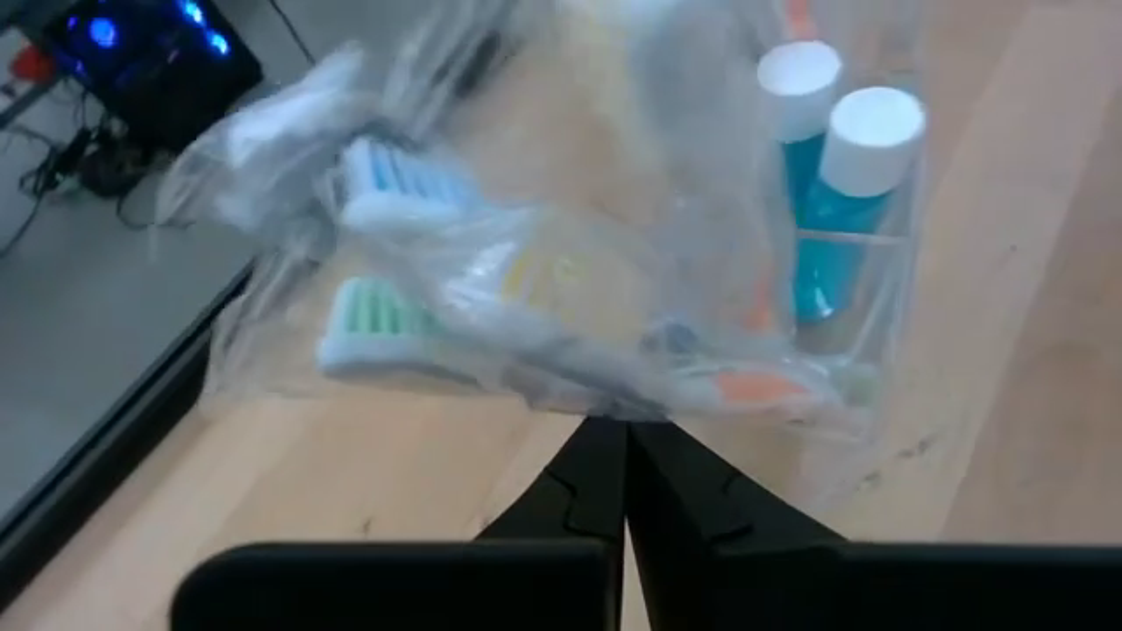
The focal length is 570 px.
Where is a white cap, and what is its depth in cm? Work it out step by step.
Position in the image: (879, 120)
Edges: (864, 197), (884, 88)
Size in pixels = √((884 − 864)² + (197 − 88)²) = 111 px
True size ≈ 2.8 cm
Distance = focal length × true size / size in pixels = 570 × 2.8 / 111 = 14.4 cm
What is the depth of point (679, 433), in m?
0.090
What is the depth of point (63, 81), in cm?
194.7
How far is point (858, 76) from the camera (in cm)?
28.0
